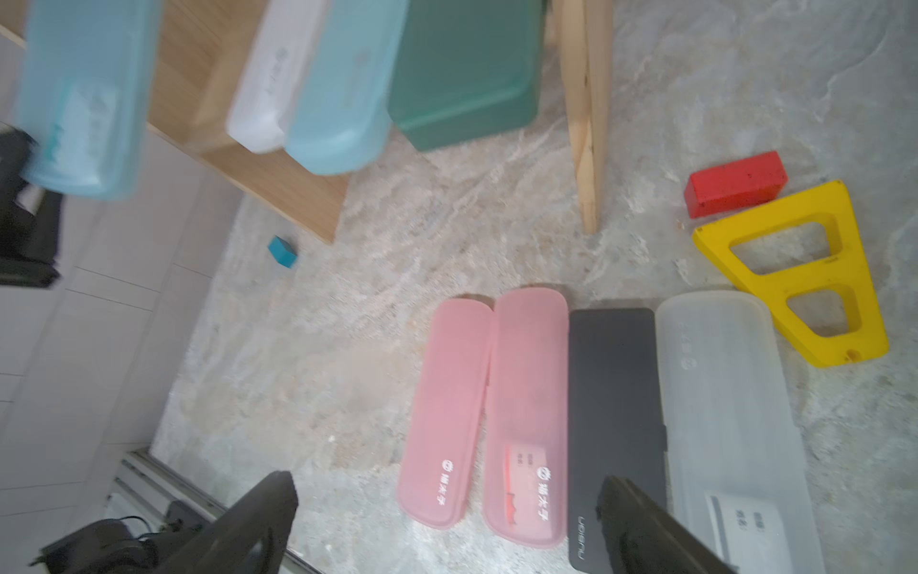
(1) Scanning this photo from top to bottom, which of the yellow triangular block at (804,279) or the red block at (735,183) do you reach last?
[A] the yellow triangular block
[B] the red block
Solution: A
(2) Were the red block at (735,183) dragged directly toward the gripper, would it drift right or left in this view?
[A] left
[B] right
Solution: A
